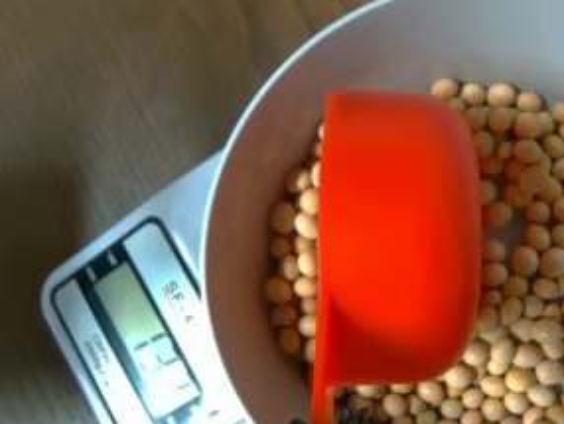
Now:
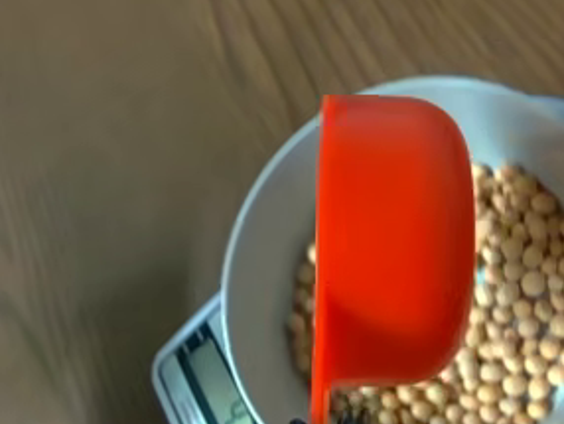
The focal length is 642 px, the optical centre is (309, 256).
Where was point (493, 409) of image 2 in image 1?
[522, 398]
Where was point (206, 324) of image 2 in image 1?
[120, 245]
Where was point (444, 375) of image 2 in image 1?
[466, 359]
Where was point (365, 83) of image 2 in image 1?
out of view
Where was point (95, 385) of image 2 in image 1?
out of view
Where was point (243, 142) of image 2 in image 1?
out of view
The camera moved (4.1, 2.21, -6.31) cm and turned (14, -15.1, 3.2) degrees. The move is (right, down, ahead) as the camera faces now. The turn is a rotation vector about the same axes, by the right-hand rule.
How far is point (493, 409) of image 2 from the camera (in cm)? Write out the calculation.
In image 1: (522, 398)
Lens distortion: small
Corrected for the turn = (522, 398) rotated by (-14, 15.1, -3.2) degrees = (783, 592)
Disparity in x = 783 - 493 = 290 px
Pixels from centre = 783 - 309 = 474 px
Depth = (focal length · move right - pixels from centre · move ahead) / disparity = (642 · 4.1 - 474 · (-6.31)) / 290 = (2632.2 - (-2990.94)) / 290 = 5623.14 / 290 = 19.4 cm
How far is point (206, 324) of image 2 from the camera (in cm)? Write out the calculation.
In image 1: (120, 245)
Lens distortion: small
Corrected for the turn = (120, 245) rotated by (-14, 15.1, -3.2) degrees = (297, 408)
Disparity in x = 297 - 206 = 91 px
Pixels from centre = 297 - 309 = -12 px
Depth = (focal length · move right - pixels from centre · move ahead) / disparity = (642 · 4.1 - (-12) · (-6.31)) / 91 = (2632.2 - 75.72) / 91 = 2556.48 / 91 = 28.1 cm
